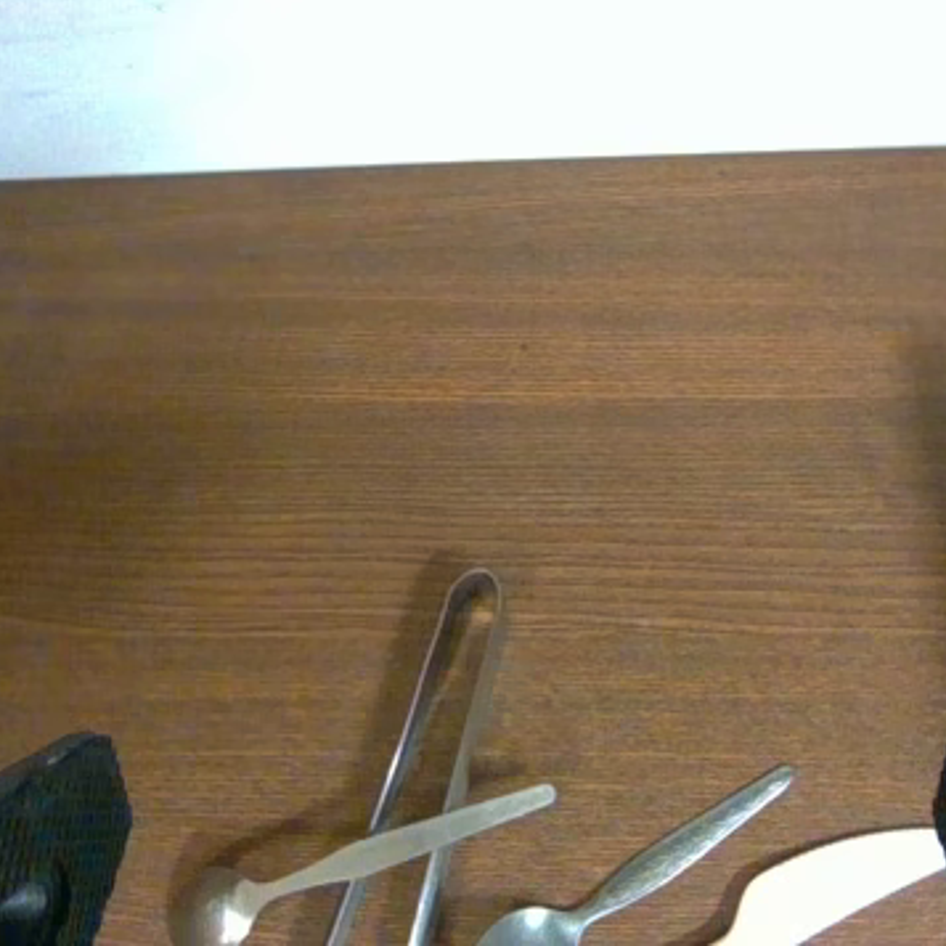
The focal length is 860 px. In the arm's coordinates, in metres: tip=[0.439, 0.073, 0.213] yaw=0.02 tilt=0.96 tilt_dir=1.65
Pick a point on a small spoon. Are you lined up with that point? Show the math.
Small spoon: at (396, 849)
Where the gripper would land if lowered straight down: (584, 886)
Gap right in the picture ≈ -0.061 m
Gap up in the picture ≈ 0.010 m
Picture right, in the arm's axes = (cos(yaw), sin(yaw)) = (cos(0.02), sin(0.02)) = (1.000, 0.020)
Picture up, in the arm's axes = (-sin(yaw), cos(yaw)) = (-0.020, 1.000)
Move = gap right · picture right + gap up · picture up = -0.061 · (1.000, 0.020) + 0.010 · (-0.020, 1.000) = (-0.061, 0.009) m
Goal = tip + move = (0.439, 0.073) + (-0.061, 0.009) = (0.378, 0.082) m
Length of the move = √((-0.061)² + 0.009²) = 0.062 m
Lined up (within 0.02 m)? 0.062 ≥ 0.02, so no
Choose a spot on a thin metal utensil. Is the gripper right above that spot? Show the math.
Thin metal utensil: at (473, 584)
Where the gripper would land if lowered straight down: (584, 886)
Gap right in the picture ≈ -0.042 m
Gap up in the picture ≈ 0.108 m
Picture right, in the arm's axes = (cos(yaw), sin(yaw)) = (cos(0.02), sin(0.02)) = (1.000, 0.020)
Picture up, in the arm's axes = (-sin(yaw), cos(yaw)) = (-0.020, 1.000)
Move = gap right · picture right + gap up · picture up = -0.042 · (1.000, 0.020) + 0.108 · (-0.020, 1.000) = (-0.044, 0.107) m
Goal = tip + move = (0.439, 0.073) + (-0.044, 0.107) = (0.395, 0.180) m
Length of the move = √((-0.044)² + 0.107²) = 0.116 m
Lined up (within 0.02 m)? 0.116 ≥ 0.02, so no
